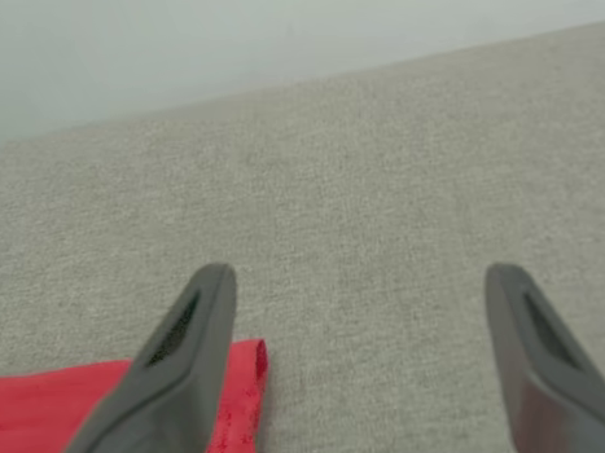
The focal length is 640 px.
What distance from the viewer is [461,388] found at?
187mm

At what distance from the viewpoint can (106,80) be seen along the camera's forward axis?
0.561 m

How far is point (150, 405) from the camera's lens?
0.260 ft

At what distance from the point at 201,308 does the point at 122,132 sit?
1.031 feet

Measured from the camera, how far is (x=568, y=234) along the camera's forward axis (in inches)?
8.93

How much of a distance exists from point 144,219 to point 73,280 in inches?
1.67

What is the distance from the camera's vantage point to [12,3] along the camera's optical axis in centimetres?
52.2

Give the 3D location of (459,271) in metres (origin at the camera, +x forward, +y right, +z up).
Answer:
(0.225, 0.057, -0.016)

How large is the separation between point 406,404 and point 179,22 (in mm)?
427

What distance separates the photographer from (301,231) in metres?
0.260

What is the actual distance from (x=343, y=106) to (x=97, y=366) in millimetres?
190

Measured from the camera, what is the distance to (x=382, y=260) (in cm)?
23.6

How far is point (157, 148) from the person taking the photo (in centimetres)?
35.5

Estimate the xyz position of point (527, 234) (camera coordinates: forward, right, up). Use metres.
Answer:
(0.231, 0.084, -0.003)

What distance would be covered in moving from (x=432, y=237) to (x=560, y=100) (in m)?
0.117

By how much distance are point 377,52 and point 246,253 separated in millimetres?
342

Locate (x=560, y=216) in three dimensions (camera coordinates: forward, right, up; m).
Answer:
(0.236, 0.098, 0.004)

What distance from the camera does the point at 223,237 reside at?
0.882ft
